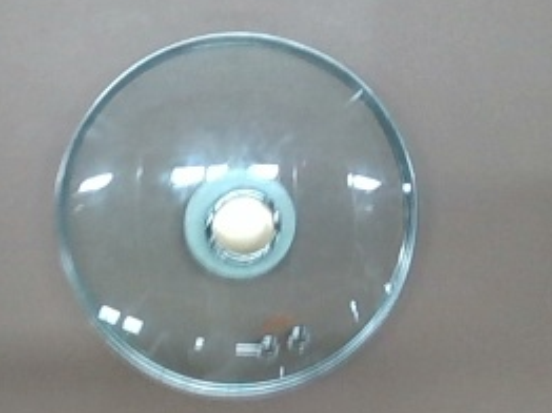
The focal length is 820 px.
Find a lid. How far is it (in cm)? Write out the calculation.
Location: (239, 203)
Edge pixels: (237, 34), (237, 395)
Apparent span = 395 - 34 = 361 px
Physical span: about 24.0 cm
Distance = focal length * physical span / apparent span = 820 * 24.0 / 361 = 54.5 cm
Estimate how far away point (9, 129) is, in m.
0.540
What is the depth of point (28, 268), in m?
0.552
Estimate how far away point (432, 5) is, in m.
0.527
